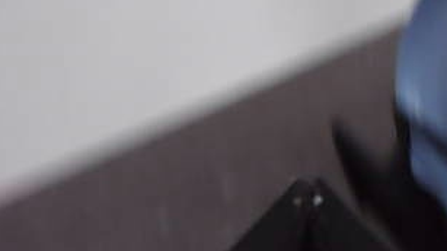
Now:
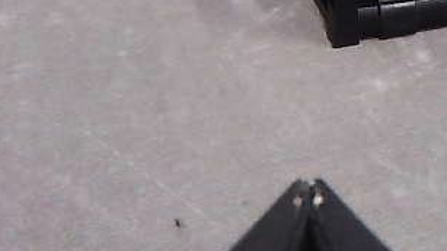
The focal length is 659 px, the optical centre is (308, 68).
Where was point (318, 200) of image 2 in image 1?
on the gripper
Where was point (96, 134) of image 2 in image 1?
out of view
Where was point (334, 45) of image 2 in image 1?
out of view
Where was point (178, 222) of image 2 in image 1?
out of view
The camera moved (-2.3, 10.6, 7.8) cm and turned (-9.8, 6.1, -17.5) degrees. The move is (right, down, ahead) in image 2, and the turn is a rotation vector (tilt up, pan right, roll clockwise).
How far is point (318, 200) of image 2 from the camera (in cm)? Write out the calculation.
In image 1: it moves with the camera, so can't triangulate
Estimated depth ~ 11.8 cm
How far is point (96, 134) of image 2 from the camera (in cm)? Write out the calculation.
In image 1: out of view, so can't triangulate
Estimated depth ~ 31.5 cm
